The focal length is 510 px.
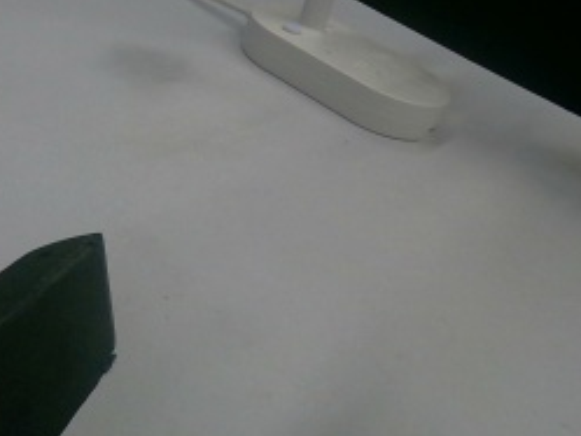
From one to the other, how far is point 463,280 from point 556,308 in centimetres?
5.6

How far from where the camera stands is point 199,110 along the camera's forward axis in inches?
12.37

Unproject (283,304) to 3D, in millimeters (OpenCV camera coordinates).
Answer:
(-3, 36, 213)

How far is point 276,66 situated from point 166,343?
256 mm

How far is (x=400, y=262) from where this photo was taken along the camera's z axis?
25.7cm

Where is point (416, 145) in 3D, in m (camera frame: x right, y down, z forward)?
(0.092, -0.053, 0.365)

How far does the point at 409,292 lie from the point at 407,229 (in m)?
0.051

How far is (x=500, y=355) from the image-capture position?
0.226m

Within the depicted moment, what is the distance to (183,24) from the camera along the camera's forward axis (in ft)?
1.350

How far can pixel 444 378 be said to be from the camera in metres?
0.206

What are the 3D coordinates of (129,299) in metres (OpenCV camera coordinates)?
(-0.060, 0.031, 0.193)

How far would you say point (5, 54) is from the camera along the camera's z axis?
29.8 centimetres

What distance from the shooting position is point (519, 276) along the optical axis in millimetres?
278

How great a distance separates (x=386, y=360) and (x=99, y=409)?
4.29 inches

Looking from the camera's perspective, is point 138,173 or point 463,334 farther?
point 138,173

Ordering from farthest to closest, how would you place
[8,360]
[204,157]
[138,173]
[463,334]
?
[204,157], [138,173], [463,334], [8,360]

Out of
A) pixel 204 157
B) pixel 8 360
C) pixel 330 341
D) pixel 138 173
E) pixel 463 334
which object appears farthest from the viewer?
pixel 204 157

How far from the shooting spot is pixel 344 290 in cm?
22.9

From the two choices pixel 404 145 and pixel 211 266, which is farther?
pixel 404 145

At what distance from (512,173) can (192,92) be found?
0.241 meters

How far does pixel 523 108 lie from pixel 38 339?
1.722 ft

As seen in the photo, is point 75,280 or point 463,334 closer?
point 75,280

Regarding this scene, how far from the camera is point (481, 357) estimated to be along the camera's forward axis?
222 millimetres
